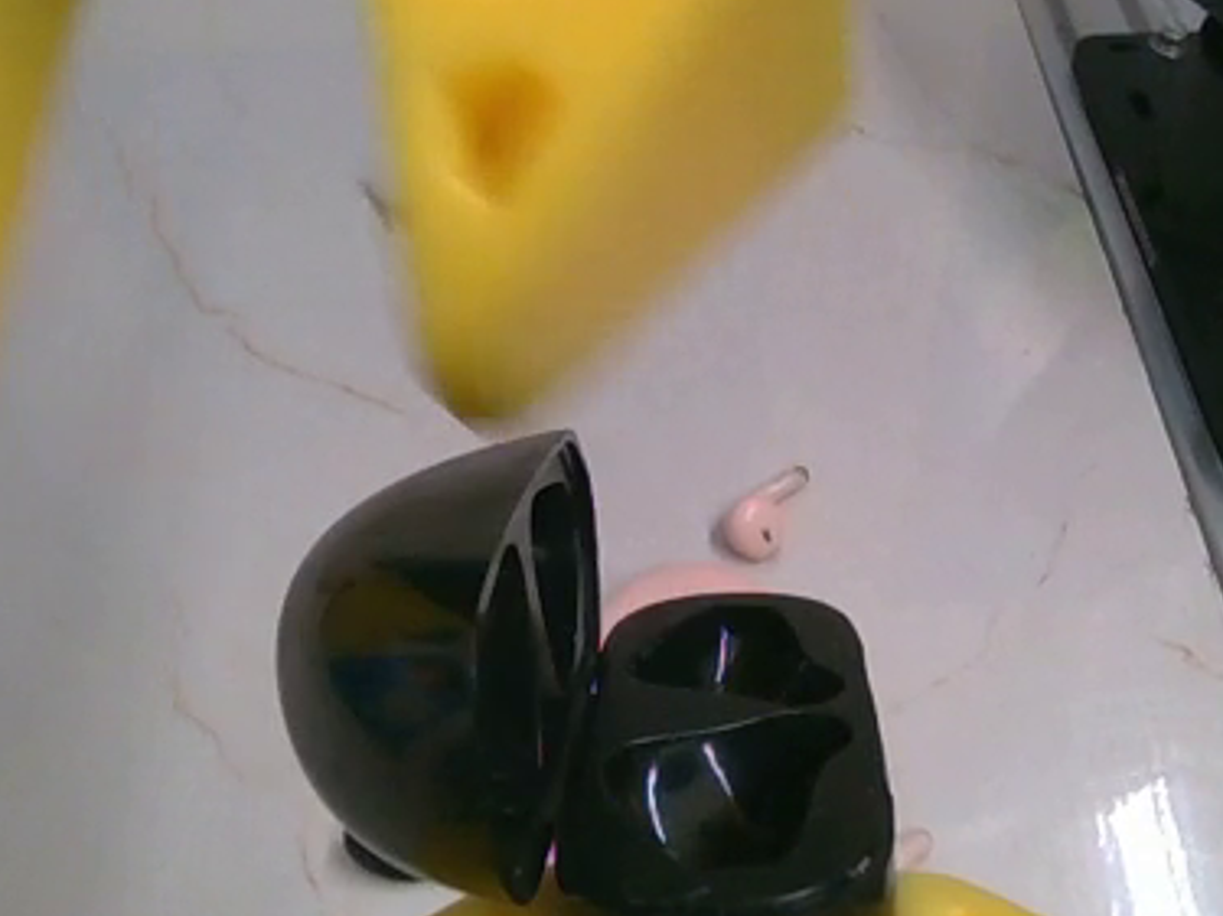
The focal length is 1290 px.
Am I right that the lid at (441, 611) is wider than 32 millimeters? no
